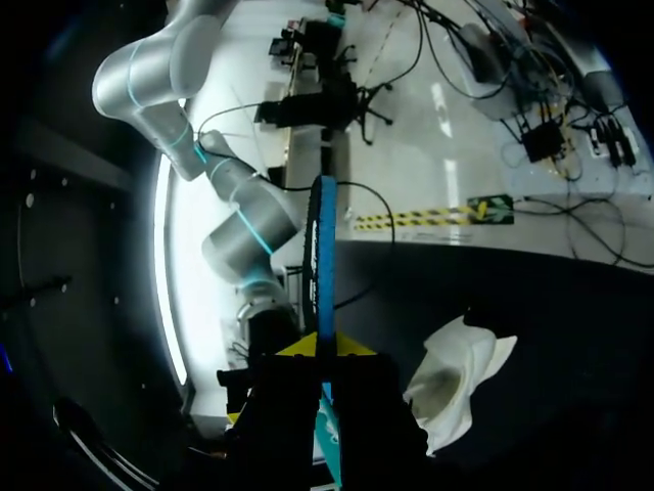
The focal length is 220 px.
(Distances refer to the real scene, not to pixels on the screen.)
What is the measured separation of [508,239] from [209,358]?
12.922 feet

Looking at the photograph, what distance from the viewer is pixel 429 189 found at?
1.291 metres

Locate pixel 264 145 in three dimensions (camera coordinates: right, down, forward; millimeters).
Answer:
(-945, -1563, 2842)

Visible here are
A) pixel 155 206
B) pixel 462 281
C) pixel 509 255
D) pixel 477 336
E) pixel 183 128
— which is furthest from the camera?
pixel 155 206

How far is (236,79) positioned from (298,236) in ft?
9.833

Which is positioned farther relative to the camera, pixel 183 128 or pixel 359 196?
pixel 359 196

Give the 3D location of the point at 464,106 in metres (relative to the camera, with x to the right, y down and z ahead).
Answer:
(0.806, -0.850, 0.869)

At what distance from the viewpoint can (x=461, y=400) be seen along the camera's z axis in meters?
0.173

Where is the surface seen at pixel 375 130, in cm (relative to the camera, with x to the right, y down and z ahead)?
(47.1, -118.9, 185.9)

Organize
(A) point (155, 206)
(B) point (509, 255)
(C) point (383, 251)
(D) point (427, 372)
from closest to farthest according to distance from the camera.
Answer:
(B) point (509, 255), (D) point (427, 372), (C) point (383, 251), (A) point (155, 206)

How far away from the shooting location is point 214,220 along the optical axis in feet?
9.005

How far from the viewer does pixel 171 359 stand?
218.0 cm

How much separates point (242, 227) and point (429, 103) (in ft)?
5.079

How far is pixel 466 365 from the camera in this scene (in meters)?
0.169

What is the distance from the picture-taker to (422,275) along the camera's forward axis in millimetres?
370

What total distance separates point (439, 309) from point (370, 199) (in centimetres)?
187.1

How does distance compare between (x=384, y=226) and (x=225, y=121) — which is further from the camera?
(x=225, y=121)

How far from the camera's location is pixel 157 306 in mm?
2132

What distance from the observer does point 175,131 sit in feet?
1.010

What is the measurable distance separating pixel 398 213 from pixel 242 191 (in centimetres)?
149.7

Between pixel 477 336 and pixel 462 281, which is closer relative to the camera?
pixel 477 336

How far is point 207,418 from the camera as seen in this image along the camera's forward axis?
2.231m

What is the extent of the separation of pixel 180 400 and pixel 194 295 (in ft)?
6.566
